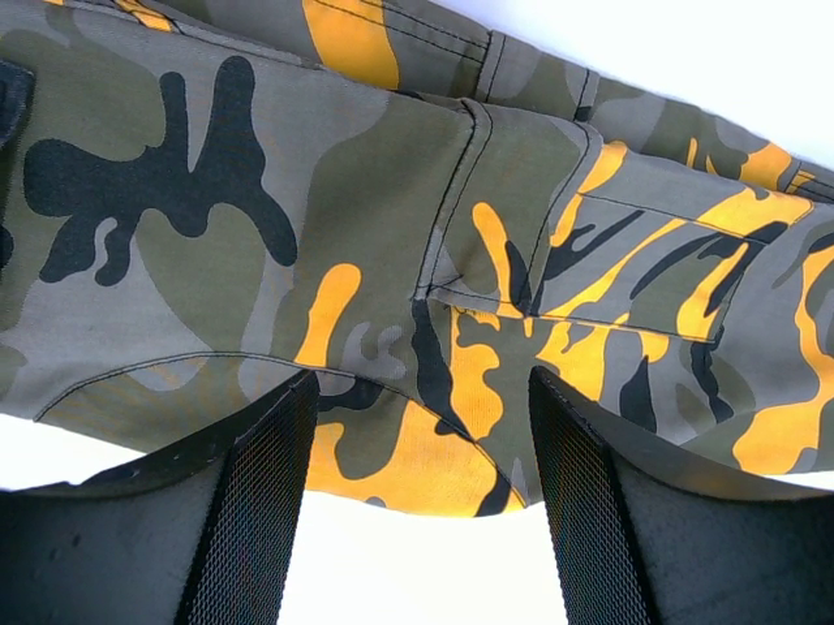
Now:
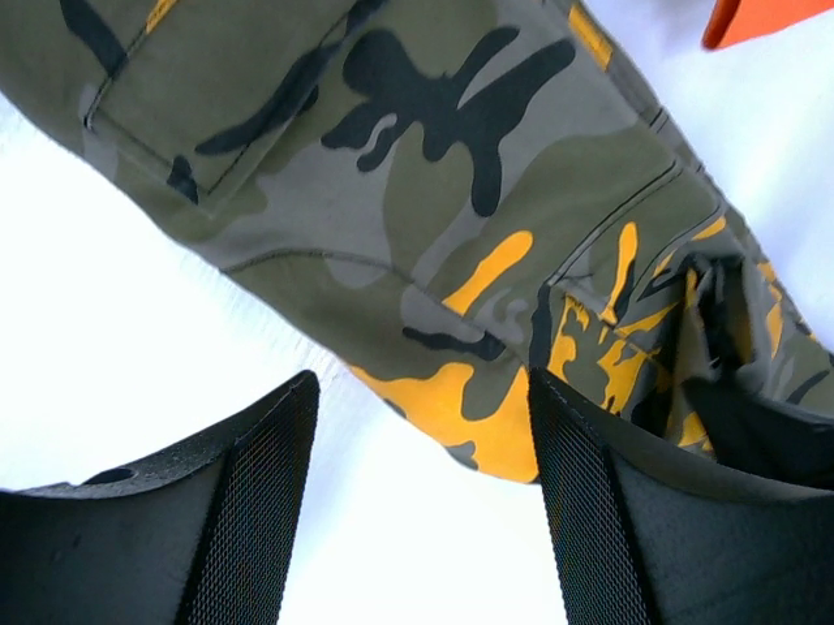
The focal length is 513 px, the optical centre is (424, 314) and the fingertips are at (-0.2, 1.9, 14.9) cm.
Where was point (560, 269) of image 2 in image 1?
[421, 281]
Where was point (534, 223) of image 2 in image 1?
[349, 251]
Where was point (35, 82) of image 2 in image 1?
out of view
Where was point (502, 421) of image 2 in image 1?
[403, 467]
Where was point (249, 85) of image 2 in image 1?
out of view
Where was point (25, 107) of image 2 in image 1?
out of view
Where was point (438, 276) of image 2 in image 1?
[276, 339]
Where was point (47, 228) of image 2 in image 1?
out of view
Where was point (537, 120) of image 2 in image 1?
[279, 148]
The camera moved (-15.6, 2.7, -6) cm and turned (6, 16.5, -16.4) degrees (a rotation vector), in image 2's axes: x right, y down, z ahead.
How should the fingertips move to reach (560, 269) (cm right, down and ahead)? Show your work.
In image 1: (421, 281)
Lens distortion: small
Corrected for the turn = (421, 281) rotated by (-6, -16.5, 16.4) degrees = (273, 313)
Disparity in x = 273 - 560 = -287 px
Pixels from centre = 273 - 424 = -151 px
Depth = (focal length * move right - pixels from centre * move ahead) / disparity = (513 * (-15.6) - (-151) * (-6)) / (-287) = (-8002.8 - 906) / (-287) = -8908.8 / (-287) = 31.0 cm
Right of the camera = (x - centre x) * depth / focal length = (560 - 424) * 31.0 / 513 = 8.2 cm
Down from the camera = (y - centre y) * depth / focal length = (269 - 314) * 31.0 / 513 = -2.7 cm
From the fingertips = (right, down, depth) - fingertips = (8.2, -2.7, 31.0) - (-0.2, 1.9, 14.9) = (8.4, -4.6, 16.1) cm
Between the fingers? no
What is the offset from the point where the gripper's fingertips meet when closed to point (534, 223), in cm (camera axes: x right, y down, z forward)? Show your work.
In image 1: (349, 251)
Lens distortion: small
Corrected for the turn = (349, 251) rotated by (-6, -16.5, 16.4) degrees = (206, 260)
Disparity in x = 206 - 534 = -328 px
Pixels from centre = 206 - 424 = -218 px
Depth = (focal length * move right - pixels from centre * move ahead) / disparity = (513 * (-15.6) - (-218) * (-6)) / (-328) = (-8002.8 - 1308) / (-328) = -9310.8 / (-328) = 28.4 cm
Right of the camera = (x - centre x) * depth / focal length = (534 - 424) * 28.4 / 513 = 6.1 cm
Down from the camera = (y - centre y) * depth / focal length = (223 - 314) * 28.4 / 513 = -5.0 cm
From the fingertips = (right, down, depth) - fingertips = (6.1, -5.0, 28.4) - (-0.2, 1.9, 14.9) = (6.3, -6.9, 13.5) cm
Between the fingers? no
